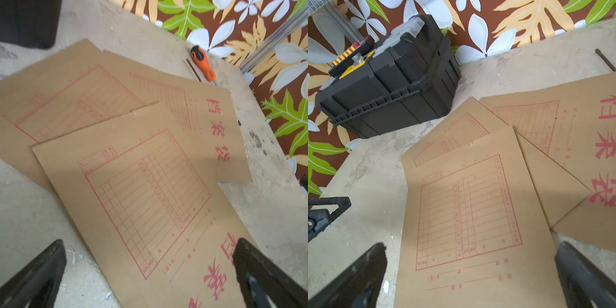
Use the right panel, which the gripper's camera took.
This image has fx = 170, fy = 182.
(1) Distance from the end of the fingers to the file bag near [469, 208], please. No need to be exact.
Solution: 18cm
